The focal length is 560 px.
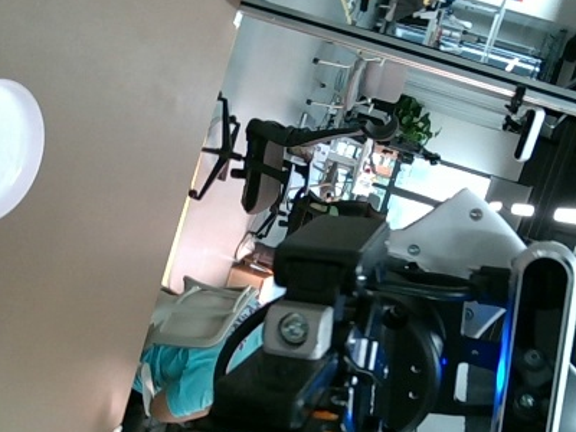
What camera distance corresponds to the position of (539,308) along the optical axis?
238 millimetres

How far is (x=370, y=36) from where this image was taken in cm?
136.6

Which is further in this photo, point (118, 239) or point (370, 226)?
point (118, 239)

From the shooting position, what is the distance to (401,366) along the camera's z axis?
25.3cm

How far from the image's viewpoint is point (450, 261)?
277mm

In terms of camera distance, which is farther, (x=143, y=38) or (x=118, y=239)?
(x=118, y=239)

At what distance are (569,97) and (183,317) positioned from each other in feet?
4.343

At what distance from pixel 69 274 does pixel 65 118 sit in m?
0.300

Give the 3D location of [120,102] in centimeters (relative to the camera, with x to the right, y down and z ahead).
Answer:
(-29.8, -20.0, 102.0)

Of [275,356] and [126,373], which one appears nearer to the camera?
[275,356]

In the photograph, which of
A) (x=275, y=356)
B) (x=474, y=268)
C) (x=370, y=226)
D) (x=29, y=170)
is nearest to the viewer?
(x=275, y=356)

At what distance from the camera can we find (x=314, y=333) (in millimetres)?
172

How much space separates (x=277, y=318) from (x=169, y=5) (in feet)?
3.347

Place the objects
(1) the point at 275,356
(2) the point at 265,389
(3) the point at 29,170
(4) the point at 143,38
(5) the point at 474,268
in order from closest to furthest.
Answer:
1. (2) the point at 265,389
2. (1) the point at 275,356
3. (5) the point at 474,268
4. (3) the point at 29,170
5. (4) the point at 143,38

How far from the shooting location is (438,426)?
26.5cm

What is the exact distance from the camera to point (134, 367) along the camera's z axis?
4.861ft

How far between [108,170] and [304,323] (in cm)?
94.9

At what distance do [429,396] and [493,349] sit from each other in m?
0.039

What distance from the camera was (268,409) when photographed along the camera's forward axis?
0.463ft

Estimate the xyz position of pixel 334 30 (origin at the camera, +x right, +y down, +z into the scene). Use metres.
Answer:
(0.115, -0.447, 1.375)

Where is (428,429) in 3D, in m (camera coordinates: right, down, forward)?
(0.067, 0.102, 0.258)

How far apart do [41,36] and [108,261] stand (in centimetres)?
51.2

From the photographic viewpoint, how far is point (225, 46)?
4.606 feet
